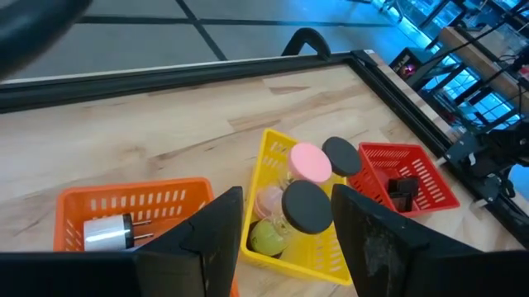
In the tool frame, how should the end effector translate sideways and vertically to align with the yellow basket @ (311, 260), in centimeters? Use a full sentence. The alignment correction needed for the yellow basket @ (311, 260) in the gripper's frame is 4.0 cm right and 16.2 cm down.
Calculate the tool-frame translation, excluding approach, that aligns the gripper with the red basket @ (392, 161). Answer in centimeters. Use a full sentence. In the tool frame, pointing the fingers straight at the red basket @ (392, 161) calls for a shift of 20.4 cm right and 11.7 cm down.
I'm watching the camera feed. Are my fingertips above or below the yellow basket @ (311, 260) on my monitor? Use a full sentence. In the photo, the fingertips are above the yellow basket @ (311, 260).
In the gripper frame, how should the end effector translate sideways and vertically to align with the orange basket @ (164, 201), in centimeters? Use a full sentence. In the tool frame, pointing the fingers straight at the orange basket @ (164, 201) calls for a shift of 10.3 cm left and 7.0 cm down.
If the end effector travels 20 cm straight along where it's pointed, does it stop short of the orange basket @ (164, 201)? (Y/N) N
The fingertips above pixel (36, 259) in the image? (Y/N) Y.
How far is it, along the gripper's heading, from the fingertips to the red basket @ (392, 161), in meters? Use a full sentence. For the fingertips to be even with the red basket @ (392, 161), the arm must advance 0.328 m.
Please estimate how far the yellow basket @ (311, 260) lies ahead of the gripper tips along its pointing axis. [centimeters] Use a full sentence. Along the tool axis, the yellow basket @ (311, 260) sits beyond the tool tip by 14.3 cm.
